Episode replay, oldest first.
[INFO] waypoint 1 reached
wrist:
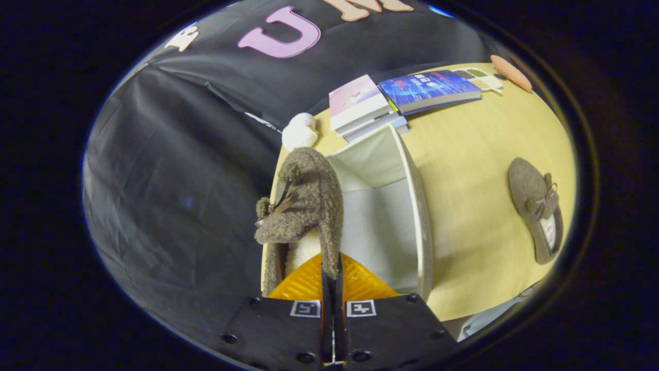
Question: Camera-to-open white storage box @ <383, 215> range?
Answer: ~33.3 centimetres

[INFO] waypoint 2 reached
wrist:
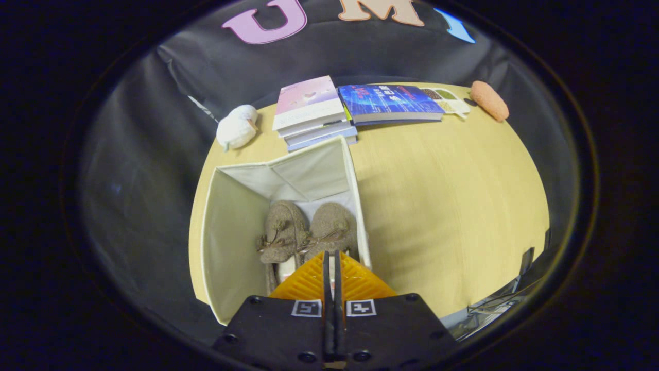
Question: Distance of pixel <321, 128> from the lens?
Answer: ~34.3 centimetres

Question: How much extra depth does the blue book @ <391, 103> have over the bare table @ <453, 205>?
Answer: ~6.4 centimetres

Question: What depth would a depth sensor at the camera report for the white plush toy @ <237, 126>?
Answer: ~39.5 centimetres

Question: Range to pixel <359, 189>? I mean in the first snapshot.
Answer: ~37.9 centimetres

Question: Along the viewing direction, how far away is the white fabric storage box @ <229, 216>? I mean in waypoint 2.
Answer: ~21.8 centimetres

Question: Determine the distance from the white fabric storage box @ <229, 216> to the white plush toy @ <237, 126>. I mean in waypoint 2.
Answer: ~33.6 centimetres

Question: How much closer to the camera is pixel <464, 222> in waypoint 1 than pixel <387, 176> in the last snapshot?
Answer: 11.2 centimetres

